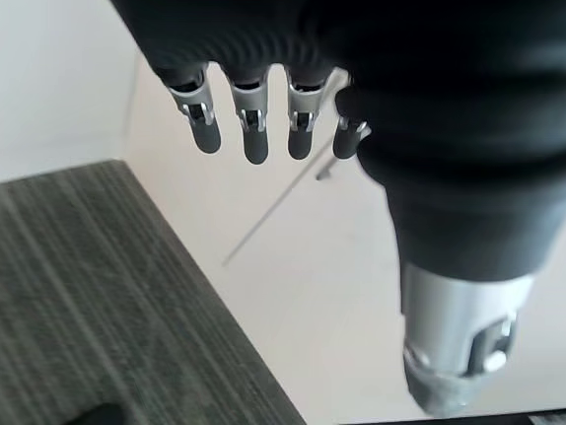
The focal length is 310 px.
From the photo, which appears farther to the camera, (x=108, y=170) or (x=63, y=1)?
(x=108, y=170)

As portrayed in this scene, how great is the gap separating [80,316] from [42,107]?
1.302 ft

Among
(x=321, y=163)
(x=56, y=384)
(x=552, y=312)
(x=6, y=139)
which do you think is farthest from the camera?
(x=6, y=139)

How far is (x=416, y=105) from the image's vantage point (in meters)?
0.052

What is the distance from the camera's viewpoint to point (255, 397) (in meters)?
0.653

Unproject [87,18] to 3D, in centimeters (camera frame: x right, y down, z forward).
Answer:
(-31.7, -31.5, 51.9)

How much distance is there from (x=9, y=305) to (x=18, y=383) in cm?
13.5

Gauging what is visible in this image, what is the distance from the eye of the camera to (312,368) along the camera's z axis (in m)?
0.603

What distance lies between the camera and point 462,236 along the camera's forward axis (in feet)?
0.194

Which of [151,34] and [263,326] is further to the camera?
[263,326]

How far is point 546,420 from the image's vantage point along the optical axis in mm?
334

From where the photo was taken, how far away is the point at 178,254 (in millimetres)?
753

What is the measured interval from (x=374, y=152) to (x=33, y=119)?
29.45 inches

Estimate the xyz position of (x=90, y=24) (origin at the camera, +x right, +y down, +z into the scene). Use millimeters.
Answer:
(-319, -312, 530)

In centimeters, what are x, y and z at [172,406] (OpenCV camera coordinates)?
(-20.9, 36.8, 57.7)

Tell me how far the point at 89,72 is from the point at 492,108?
719 millimetres

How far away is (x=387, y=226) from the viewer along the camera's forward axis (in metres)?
0.395

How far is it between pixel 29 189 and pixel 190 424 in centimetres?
58.5

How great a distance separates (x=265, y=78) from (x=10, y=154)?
729 mm

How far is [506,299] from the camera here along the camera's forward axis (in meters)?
0.064

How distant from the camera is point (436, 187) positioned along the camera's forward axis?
2.23 inches

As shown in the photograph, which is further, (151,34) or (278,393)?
(278,393)

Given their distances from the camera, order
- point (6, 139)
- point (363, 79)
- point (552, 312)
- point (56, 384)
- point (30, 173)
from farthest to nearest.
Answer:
point (30, 173)
point (6, 139)
point (56, 384)
point (552, 312)
point (363, 79)
